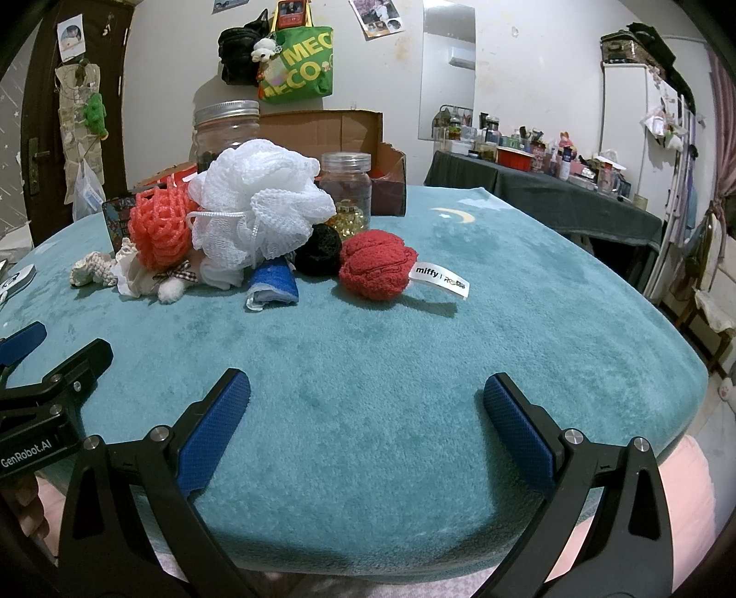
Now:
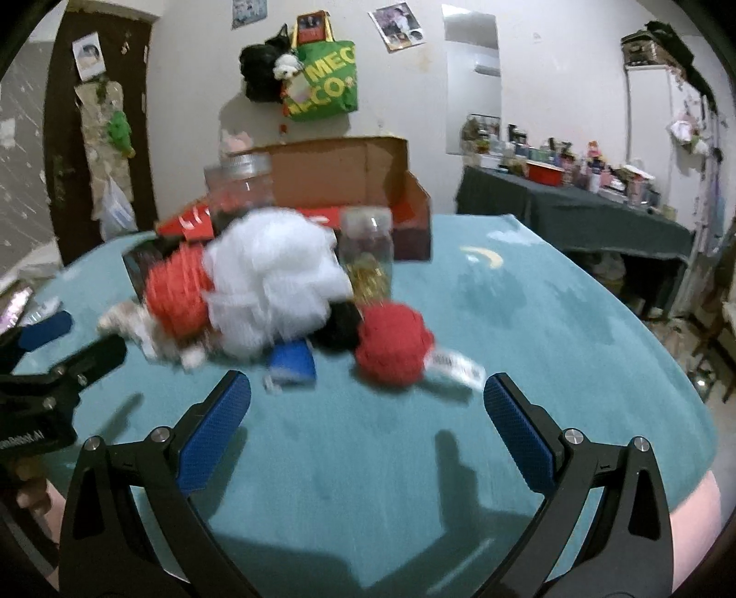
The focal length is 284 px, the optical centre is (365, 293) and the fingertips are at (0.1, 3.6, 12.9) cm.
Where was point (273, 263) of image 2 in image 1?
[262, 179]
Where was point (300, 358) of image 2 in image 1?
[282, 277]
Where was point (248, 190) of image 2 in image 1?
[235, 130]
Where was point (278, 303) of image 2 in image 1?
[264, 217]
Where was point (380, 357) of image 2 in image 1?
[364, 272]
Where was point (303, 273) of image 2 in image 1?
[290, 191]
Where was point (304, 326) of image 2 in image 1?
[287, 244]
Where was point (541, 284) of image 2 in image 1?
[513, 238]
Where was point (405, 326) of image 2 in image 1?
[388, 244]
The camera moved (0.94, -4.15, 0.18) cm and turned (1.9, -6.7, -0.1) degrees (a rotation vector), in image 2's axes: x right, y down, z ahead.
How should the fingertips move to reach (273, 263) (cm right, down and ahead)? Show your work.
Same point in image 1: (262, 179)
Lens distortion: too large to triangulate
Depth by eye ≈ 15.3 cm
Right of the camera ≈ -5.1 cm
Down from the camera ≈ -1.7 cm
Offset = (right, down, depth) − fingertips = (-5.1, -1.7, 15.3) − (0.1, 3.6, 12.9) = (-5.2, -5.3, 2.4) cm
Is that point where the fingertips would close? no
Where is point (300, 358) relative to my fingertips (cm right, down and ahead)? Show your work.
Same point in image 1: (282, 277)
Lens distortion: small
Without the rotation = (282, 277) rotated by (-1.9, 6.7, 0.1) degrees = (317, 287)
Disparity in y = 287 − 358 = -71 px
Pixels from centre = 287 − 293 = -6 px
Depth = (focal length × move down − pixels from centre × move ahead) ÷ disparity = (284 × (-4.15) − (-6) × 0.18) ÷ (-71) = (-1178.6 − (-1.08)) ÷ (-71) = -1177.52 ÷ (-71) = 16.6 cm
Right of the camera = (x − centre x) × depth ÷ focal length = (300 − 365) × 16.6 ÷ 284 = -3.8 cm
Down from the camera = (y − centre y) × depth ÷ focal length = (358 − 293) × 16.6 ÷ 284 = 3.8 cm
Offset = (right, down, depth) − fingertips = (-3.8, 3.8, 16.6) − (0.1, 3.6, 12.9) = (-3.9, 0.2, 3.7) cm
Is that point where the fingertips would close? no
